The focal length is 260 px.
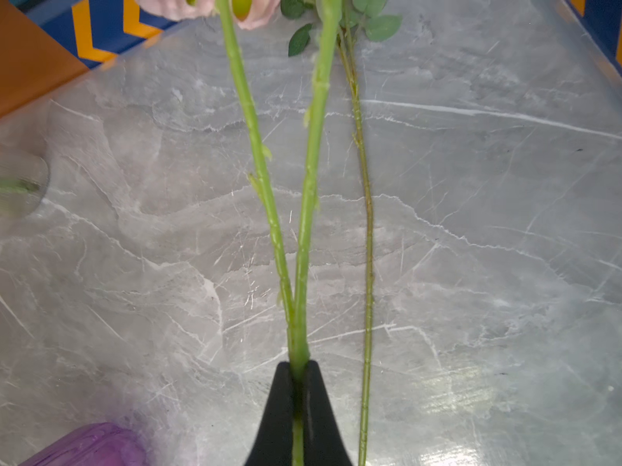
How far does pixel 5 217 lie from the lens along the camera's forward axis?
0.33 meters

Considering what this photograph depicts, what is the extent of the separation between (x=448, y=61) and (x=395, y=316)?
0.761 feet

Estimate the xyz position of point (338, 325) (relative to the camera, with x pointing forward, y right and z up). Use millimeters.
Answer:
(229, 22, -74)

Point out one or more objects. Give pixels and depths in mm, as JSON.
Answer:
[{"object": "pink flower stem", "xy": [298, 346], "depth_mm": 90}]

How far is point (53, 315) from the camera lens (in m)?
0.29

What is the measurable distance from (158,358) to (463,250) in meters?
0.30

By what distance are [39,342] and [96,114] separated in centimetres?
27.7

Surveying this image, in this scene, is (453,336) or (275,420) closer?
(275,420)

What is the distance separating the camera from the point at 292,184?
26.3cm

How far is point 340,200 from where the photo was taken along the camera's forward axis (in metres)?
0.25

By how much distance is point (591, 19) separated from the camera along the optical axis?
0.28m

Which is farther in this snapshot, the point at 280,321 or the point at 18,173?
the point at 18,173

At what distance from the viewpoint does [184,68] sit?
32.6 centimetres

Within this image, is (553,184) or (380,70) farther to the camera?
(380,70)

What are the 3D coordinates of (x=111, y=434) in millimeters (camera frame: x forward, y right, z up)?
(234, -181, -171)

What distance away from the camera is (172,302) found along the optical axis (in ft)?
0.87

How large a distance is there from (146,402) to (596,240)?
40.1 centimetres

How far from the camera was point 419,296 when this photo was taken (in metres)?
0.22
